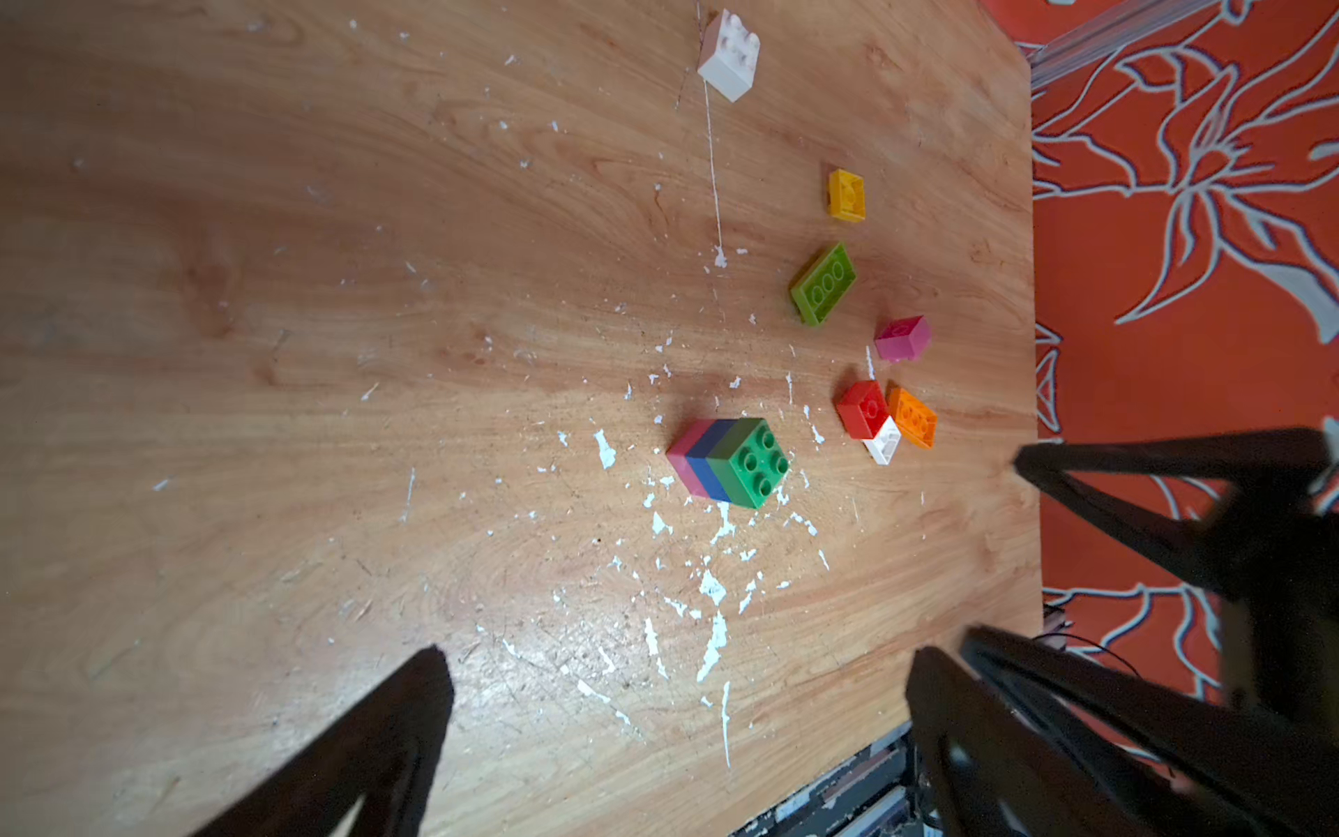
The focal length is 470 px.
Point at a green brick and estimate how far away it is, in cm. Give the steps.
Position in the image: (750, 446)
Opposite edges: (729, 431), (769, 494)
Size in the image = √((769 - 729)² + (494 - 431)²) = 75 px
Actual size ≈ 3.6 cm
Depth = focal length · actual size / size in the image = 470 · 3.6 / 75 = 22.6 cm
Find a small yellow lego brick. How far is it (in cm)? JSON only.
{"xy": [844, 184], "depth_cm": 37.1}
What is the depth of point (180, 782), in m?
0.159
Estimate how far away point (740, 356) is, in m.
0.314
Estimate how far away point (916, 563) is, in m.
0.429
